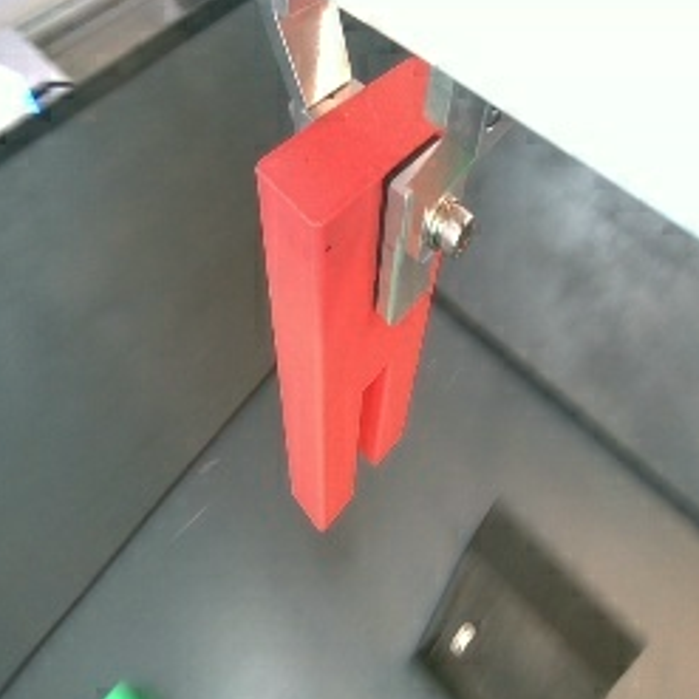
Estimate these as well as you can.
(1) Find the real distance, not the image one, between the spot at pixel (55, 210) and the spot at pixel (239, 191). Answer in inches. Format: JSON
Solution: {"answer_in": 5.5}
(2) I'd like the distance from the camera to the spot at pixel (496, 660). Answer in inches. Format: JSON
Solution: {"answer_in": 12.9}
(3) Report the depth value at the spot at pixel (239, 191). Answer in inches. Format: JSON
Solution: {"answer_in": 15.0}
